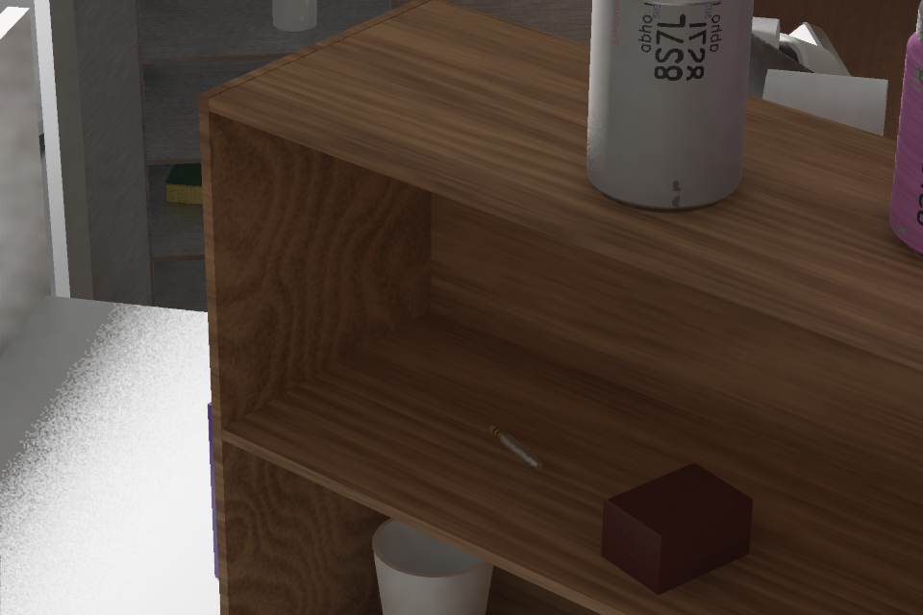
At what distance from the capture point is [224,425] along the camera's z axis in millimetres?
1391

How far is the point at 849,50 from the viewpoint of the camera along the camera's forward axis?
16.260ft

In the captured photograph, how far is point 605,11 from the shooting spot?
1.15m

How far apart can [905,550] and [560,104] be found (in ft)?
0.94

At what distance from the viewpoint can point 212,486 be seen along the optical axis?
6.316 feet

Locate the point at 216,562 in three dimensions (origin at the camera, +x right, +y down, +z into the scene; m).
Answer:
(-0.189, 0.197, 1.957)

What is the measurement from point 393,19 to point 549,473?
0.26 metres

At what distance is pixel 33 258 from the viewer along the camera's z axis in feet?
7.63

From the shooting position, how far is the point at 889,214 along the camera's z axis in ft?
3.84

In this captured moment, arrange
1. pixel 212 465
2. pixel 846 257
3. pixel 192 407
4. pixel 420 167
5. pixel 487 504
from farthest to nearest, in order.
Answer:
pixel 192 407 > pixel 212 465 > pixel 487 504 > pixel 420 167 > pixel 846 257

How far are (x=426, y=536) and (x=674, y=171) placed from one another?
1.383 ft

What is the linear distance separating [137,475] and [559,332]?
733mm

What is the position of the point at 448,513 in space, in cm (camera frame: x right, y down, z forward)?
(-0.7, 10.7, 131.8)

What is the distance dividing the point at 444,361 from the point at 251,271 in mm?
147

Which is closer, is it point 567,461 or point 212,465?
point 567,461

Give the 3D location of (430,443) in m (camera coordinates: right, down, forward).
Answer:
(-0.017, 0.074, 1.379)

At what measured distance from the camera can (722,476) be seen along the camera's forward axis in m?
1.35

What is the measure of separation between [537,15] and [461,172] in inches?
97.28

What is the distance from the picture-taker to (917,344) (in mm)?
1077

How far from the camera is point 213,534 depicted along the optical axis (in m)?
1.95

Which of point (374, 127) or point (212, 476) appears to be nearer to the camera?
point (374, 127)

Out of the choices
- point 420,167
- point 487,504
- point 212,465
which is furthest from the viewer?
point 212,465

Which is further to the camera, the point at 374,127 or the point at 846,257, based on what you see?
the point at 374,127
